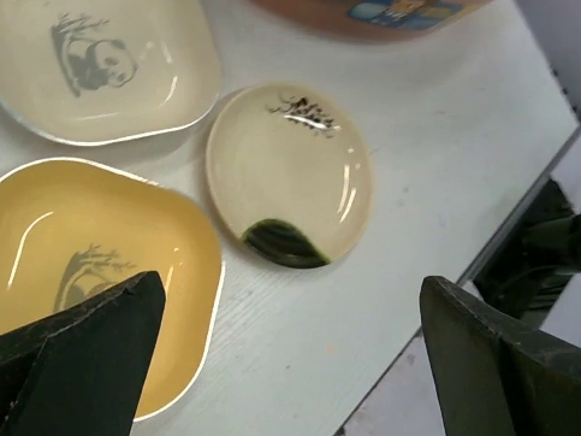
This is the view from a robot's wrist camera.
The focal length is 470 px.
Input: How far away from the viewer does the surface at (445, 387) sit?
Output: Approximately 4.7 inches.
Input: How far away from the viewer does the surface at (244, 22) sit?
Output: Approximately 15.6 inches.
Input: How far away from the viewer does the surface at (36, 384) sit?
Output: Approximately 3.3 inches.
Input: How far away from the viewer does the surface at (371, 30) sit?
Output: Approximately 16.4 inches.
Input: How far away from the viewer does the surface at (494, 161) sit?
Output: Approximately 20.8 inches.
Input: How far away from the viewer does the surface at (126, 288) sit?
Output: Approximately 5.0 inches.
